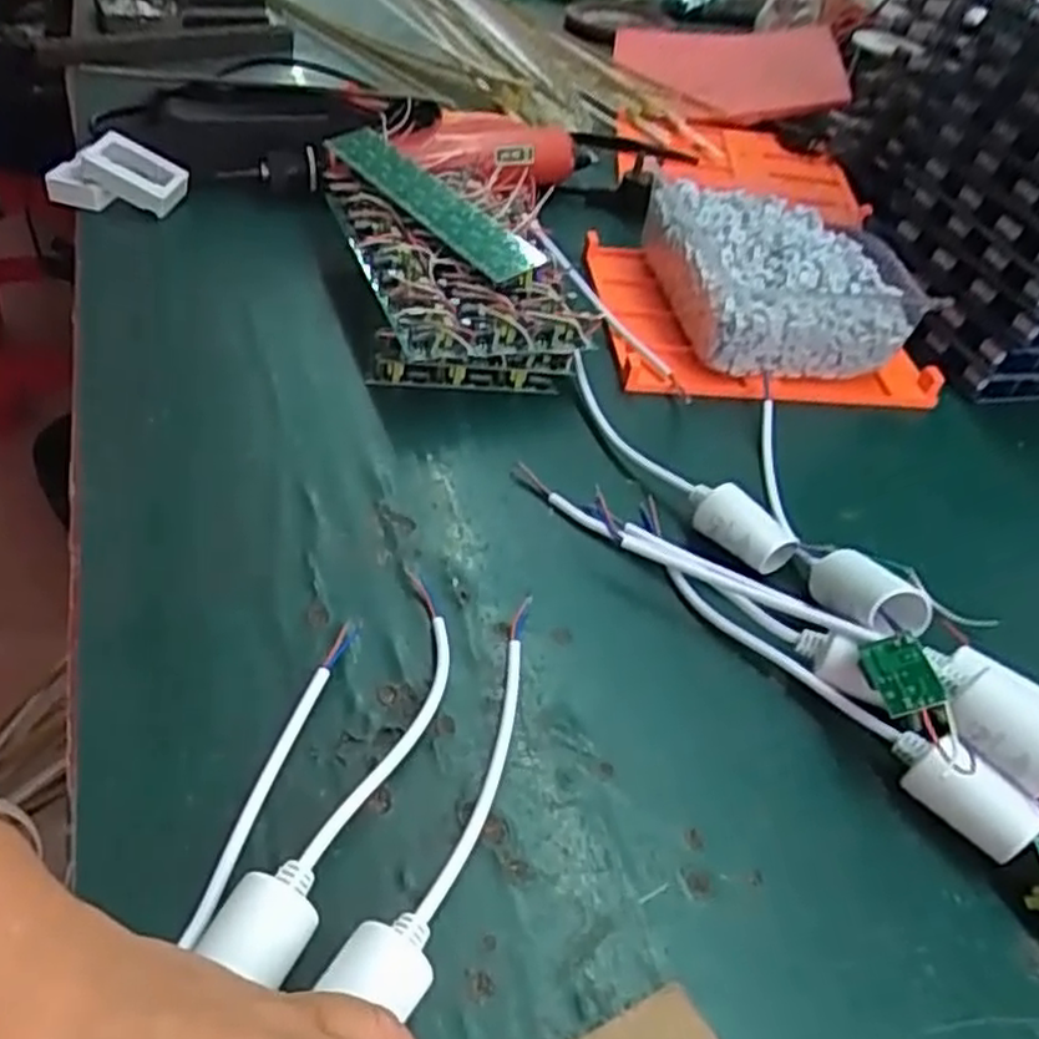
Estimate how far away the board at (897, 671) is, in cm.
32.7
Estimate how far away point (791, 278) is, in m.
0.514
